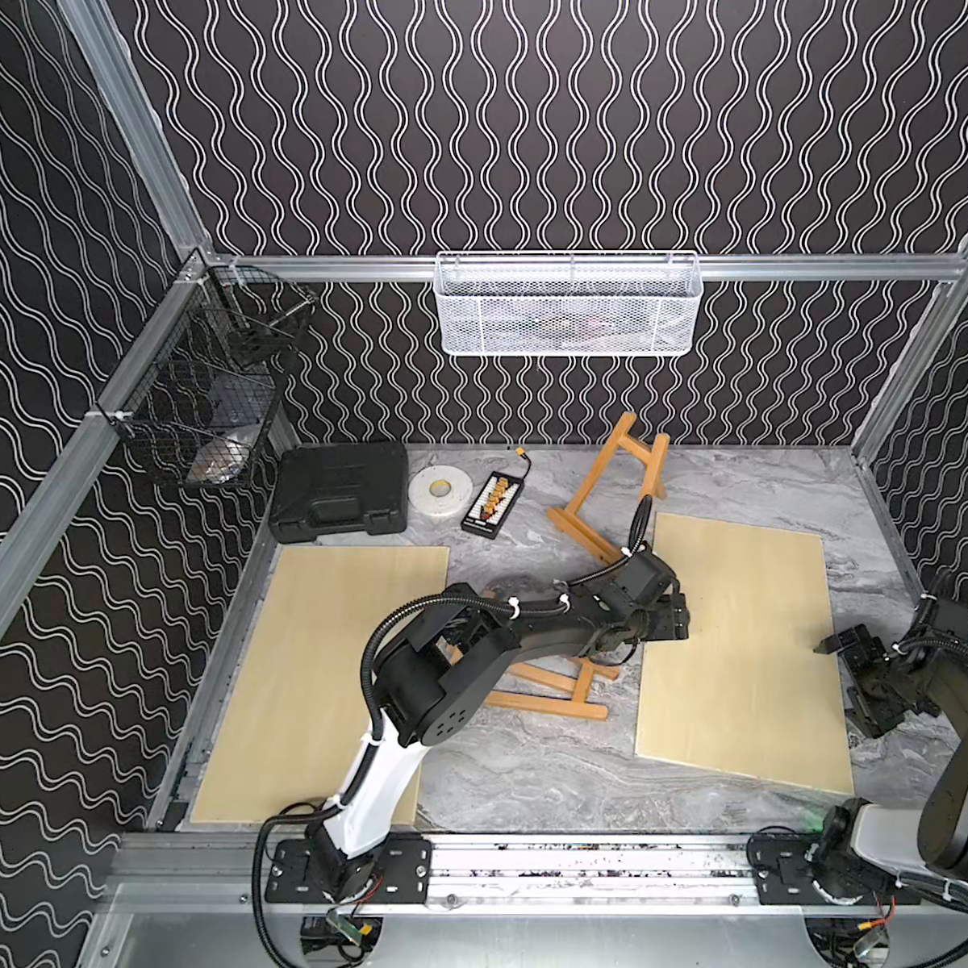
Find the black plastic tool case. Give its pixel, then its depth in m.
(322, 491), 1.082 m
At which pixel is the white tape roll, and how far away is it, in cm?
(440, 493), 115.2 cm
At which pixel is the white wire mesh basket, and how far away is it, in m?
(586, 298), 0.611 m
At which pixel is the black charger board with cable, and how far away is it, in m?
(486, 516), 1.100 m
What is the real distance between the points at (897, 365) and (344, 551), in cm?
106.2
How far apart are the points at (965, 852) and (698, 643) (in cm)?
52.9
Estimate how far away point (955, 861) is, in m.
0.437
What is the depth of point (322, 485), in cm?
108.8
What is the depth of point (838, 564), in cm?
105.3
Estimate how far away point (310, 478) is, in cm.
110.0
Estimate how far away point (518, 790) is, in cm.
82.6
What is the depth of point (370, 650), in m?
0.518
